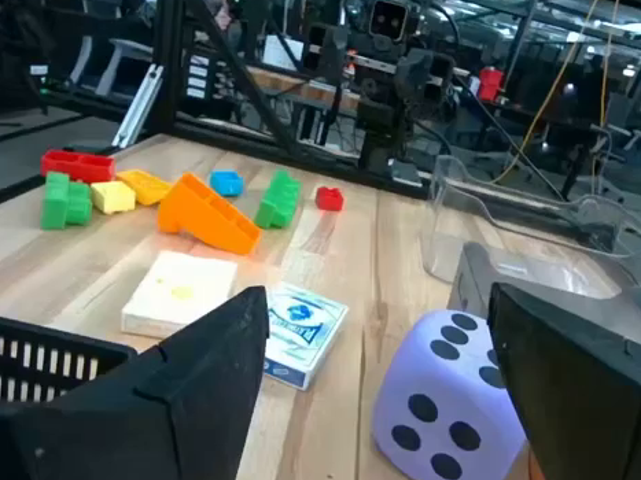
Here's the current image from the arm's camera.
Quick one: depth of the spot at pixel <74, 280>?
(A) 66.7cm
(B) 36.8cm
B

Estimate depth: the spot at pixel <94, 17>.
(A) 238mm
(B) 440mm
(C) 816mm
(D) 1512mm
C

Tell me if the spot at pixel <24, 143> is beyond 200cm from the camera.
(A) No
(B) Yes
B

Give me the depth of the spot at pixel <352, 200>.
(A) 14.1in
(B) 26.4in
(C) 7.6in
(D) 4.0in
B

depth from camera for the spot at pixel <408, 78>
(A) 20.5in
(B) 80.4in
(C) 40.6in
A

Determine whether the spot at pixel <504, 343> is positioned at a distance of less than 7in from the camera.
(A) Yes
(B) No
A

